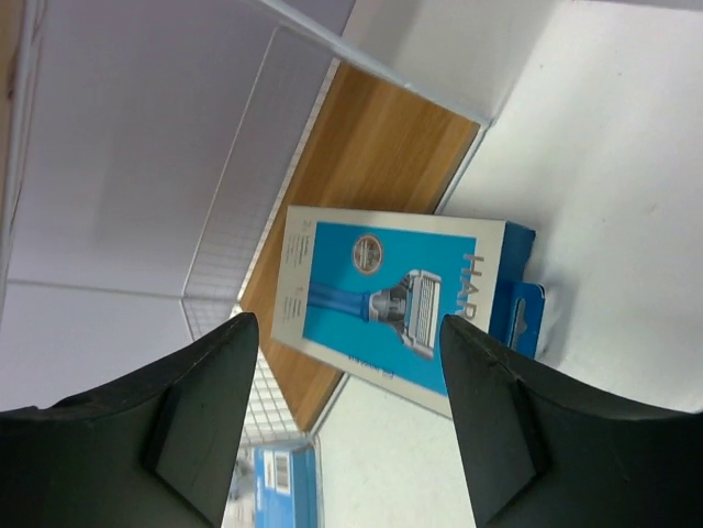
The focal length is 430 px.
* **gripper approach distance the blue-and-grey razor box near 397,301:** 73 millimeters
